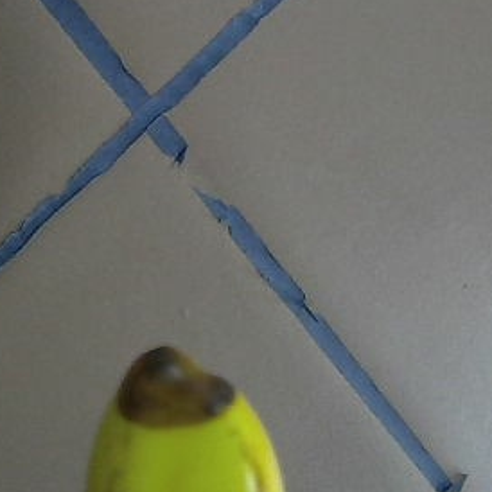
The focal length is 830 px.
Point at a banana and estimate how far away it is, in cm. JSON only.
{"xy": [184, 483], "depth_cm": 12.9}
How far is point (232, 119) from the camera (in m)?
0.342
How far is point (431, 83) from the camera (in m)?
0.388
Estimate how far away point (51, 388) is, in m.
0.336
